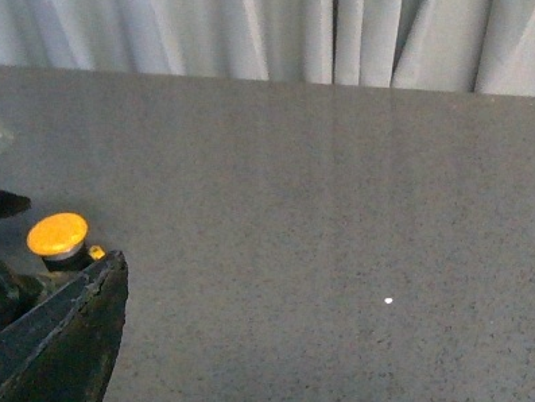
* **width (the yellow button at pixel 61,231):** 38 millimeters
